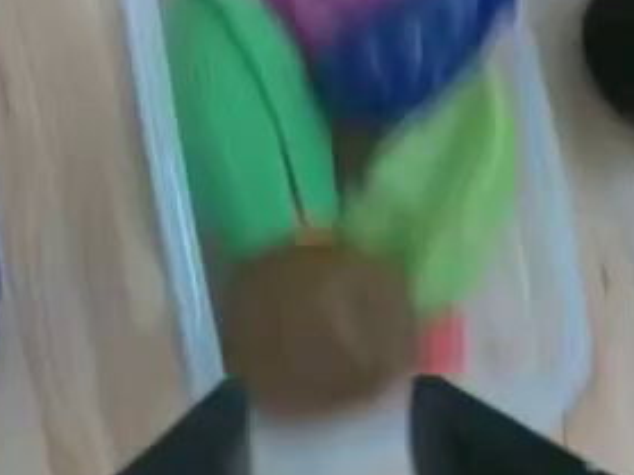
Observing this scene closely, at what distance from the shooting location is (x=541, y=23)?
313 millimetres

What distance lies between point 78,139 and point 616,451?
23.1 centimetres

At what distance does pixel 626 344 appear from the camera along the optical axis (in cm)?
30.3

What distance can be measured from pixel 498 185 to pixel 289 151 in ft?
0.217

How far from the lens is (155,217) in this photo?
23.0 centimetres

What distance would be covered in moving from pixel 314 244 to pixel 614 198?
174 mm

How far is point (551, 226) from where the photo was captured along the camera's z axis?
0.230 metres

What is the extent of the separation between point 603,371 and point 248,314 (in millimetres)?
173

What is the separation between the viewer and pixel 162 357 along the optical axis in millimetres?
223

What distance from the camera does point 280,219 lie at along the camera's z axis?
0.631 feet

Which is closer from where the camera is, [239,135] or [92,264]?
[239,135]

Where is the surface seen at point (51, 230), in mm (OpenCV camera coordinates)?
(-80, -2, 216)

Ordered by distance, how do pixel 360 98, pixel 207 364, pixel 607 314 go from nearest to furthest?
pixel 207 364
pixel 360 98
pixel 607 314

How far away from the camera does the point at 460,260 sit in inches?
8.55

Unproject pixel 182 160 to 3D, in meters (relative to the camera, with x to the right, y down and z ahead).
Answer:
(-0.036, -0.020, 0.195)

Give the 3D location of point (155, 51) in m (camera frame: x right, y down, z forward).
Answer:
(-0.041, -0.047, 0.185)

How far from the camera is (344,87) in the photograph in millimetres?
198

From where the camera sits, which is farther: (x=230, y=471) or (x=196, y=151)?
(x=196, y=151)

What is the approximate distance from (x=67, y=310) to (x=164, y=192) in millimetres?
60

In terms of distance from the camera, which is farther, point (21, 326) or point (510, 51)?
point (510, 51)

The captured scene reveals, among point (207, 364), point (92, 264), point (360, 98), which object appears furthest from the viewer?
point (92, 264)

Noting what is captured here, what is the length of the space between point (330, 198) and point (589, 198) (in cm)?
15.0

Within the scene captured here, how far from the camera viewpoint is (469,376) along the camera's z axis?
0.269 meters
